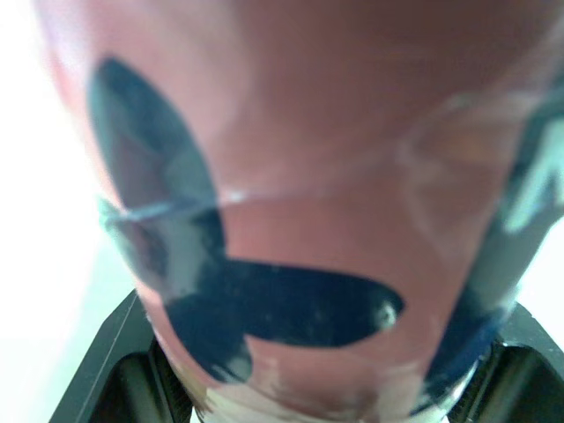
Prompt: What is the true 3D distance from the point at (471, 406) to the point at (392, 129), in cm? A rough figure will do. Format: JSON
Response: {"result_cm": 6}

Prompt: camera to the point at (538, 87) distance pls
In cm, please. A rough figure will do. Format: JSON
Response: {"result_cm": 5}

Prompt: How far back from the lens is the point at (347, 149), in cm? A rough figure will do. Format: JSON
Response: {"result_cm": 4}

Prompt: What's the distance to the point at (392, 129) from the camera position, in cm? A rough figure will do. Format: JSON
Response: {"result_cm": 4}

Prompt: does the point at (508, 372) sit further than 4.1 centimetres away from the lens
Format: JSON
Response: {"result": true}

